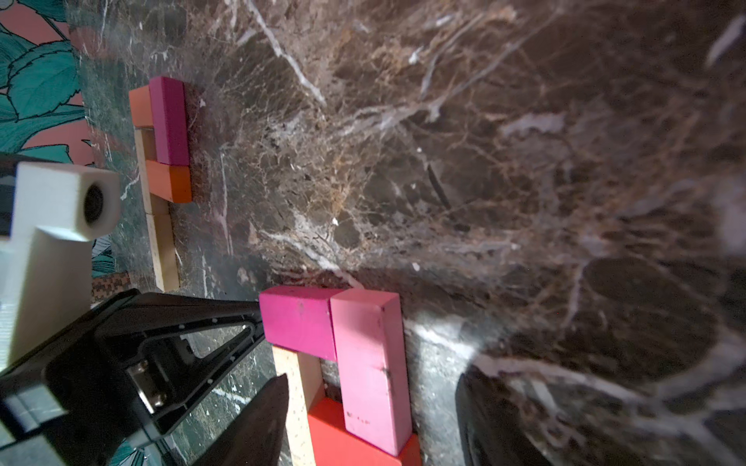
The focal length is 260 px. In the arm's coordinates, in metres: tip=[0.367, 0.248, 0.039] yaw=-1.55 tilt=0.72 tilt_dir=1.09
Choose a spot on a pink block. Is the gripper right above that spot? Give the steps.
Pink block: pixel (366, 313)
Where the gripper would land: (386, 374)
Error right in the image ≈ -0.010 m
Error up in the image ≈ 0.021 m
Image right, in the arm's axes = (cos(yaw), sin(yaw)) = (cos(-1.55), sin(-1.55)) = (0.021, -1.000)
Image up, in the arm's axes = (-sin(yaw), cos(yaw)) = (1.000, 0.021)
Move = error right · image right + error up · image up = -0.010 · (0.021, -1.000) + 0.021 · (1.000, 0.021) = (0.021, 0.010) m
New position = tip + move = (0.367, 0.248) + (0.021, 0.010) = (0.388, 0.258) m
Length of the move = √(0.021² + 0.010²) = 0.023 m
Lined up (within 0.02 m)? 0.023 ≥ 0.02, so no
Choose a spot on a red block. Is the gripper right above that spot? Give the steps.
Red block: pixel (340, 449)
Where the gripper would land: (386, 374)
Error right in the image ≈ -0.027 m
Error up in the image ≈ -0.049 m
Image right, in the arm's axes = (cos(yaw), sin(yaw)) = (cos(-1.55), sin(-1.55)) = (0.021, -1.000)
Image up, in the arm's axes = (-sin(yaw), cos(yaw)) = (1.000, 0.021)
Move = error right · image right + error up · image up = -0.027 · (0.021, -1.000) + (-0.049) · (1.000, 0.021) = (-0.050, 0.026) m
New position = tip + move = (0.367, 0.248) + (-0.050, 0.026) = (0.317, 0.274) m
Length of the move = √((-0.050)² + 0.026²) = 0.056 m
Lined up (within 0.02 m)? 0.056 ≥ 0.02, so no
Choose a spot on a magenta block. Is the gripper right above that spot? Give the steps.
Magenta block: pixel (167, 89)
Where the gripper would land: (386, 374)
Error right in the image ≈ -0.198 m
Error up in the image ≈ 0.140 m
Image right, in the arm's axes = (cos(yaw), sin(yaw)) = (cos(-1.55), sin(-1.55)) = (0.021, -1.000)
Image up, in the arm's axes = (-sin(yaw), cos(yaw)) = (1.000, 0.021)
Move = error right · image right + error up · image up = -0.198 · (0.021, -1.000) + 0.140 · (1.000, 0.021) = (0.136, 0.201) m
New position = tip + move = (0.367, 0.248) + (0.136, 0.201) = (0.503, 0.449) m
Length of the move = √(0.136² + 0.201²) = 0.243 m
Lined up (within 0.02 m)? 0.243 ≥ 0.02, so no
